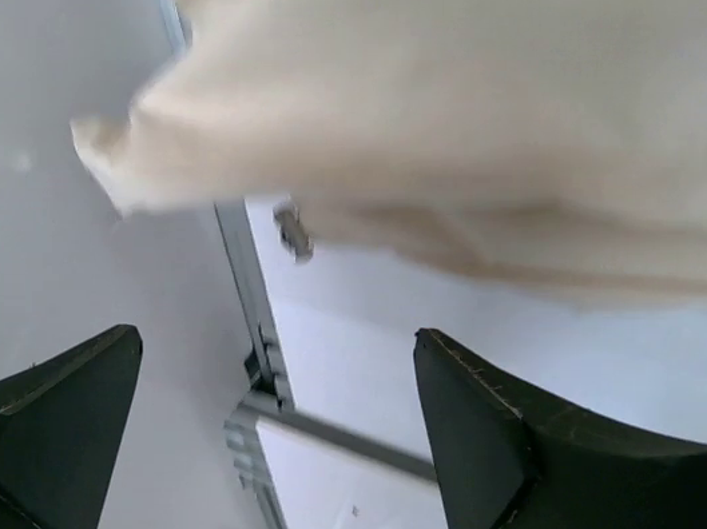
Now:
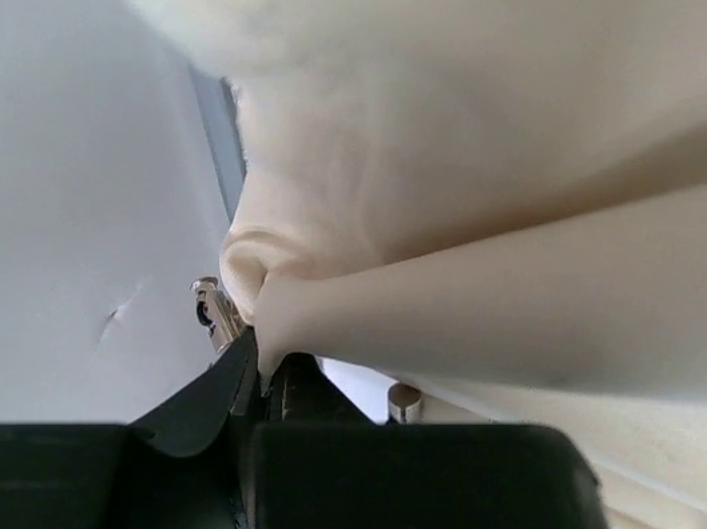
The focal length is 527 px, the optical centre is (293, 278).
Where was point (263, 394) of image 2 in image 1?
on the gripper
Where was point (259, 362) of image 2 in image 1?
on the gripper
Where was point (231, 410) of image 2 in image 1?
on the gripper
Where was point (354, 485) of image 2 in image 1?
on the gripper
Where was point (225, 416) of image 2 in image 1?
on the gripper
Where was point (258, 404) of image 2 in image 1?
on the gripper
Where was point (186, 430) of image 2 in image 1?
on the gripper
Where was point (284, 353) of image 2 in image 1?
on the gripper
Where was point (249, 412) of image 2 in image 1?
on the gripper
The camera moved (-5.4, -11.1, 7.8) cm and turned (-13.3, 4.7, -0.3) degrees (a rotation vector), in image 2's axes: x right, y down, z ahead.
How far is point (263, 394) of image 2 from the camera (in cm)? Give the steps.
Same point in image 1: it moves with the camera, so can't triangulate
Depth by eye ~ 9.5 cm
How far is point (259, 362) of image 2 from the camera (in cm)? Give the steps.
Same point in image 1: it moves with the camera, so can't triangulate
Depth by eye ~ 11.3 cm
